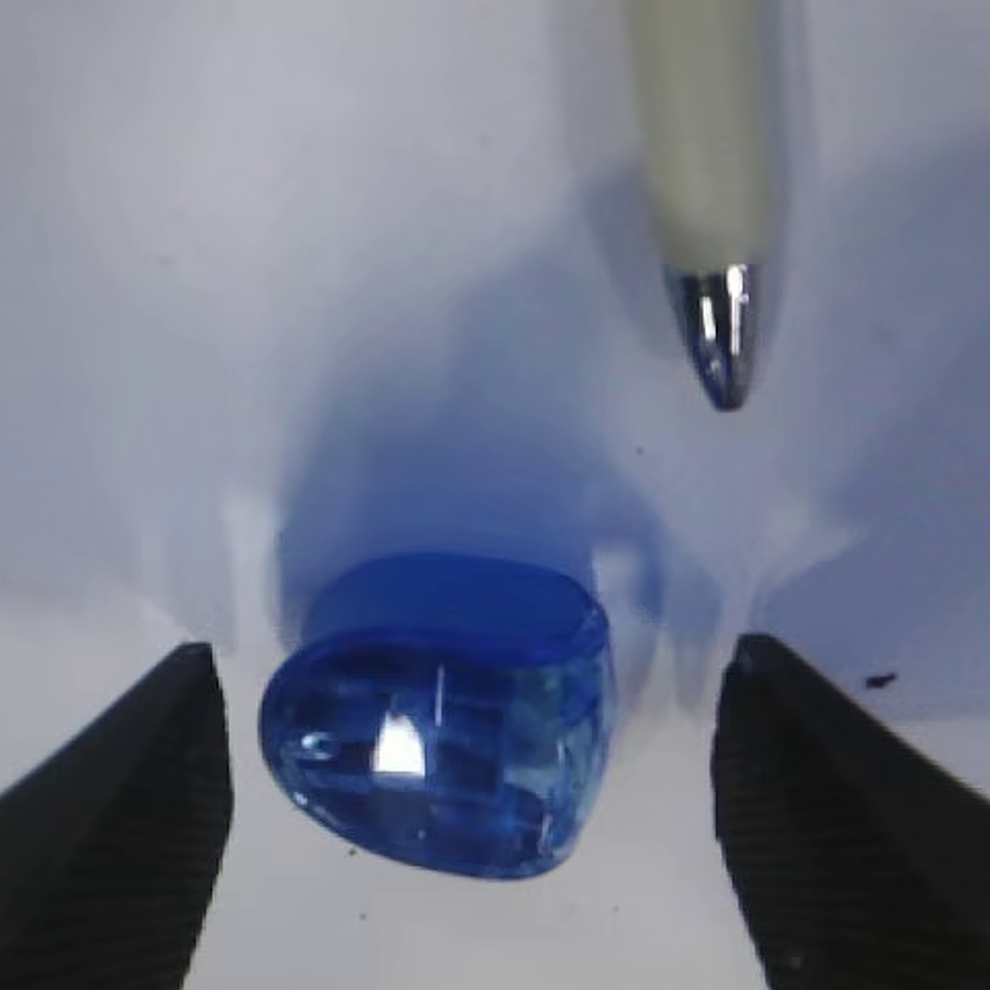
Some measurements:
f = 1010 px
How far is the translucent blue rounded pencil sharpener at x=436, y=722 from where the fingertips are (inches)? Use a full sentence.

From the fingertips, the distance to the translucent blue rounded pencil sharpener at x=436, y=722 comes to 0.4 in.

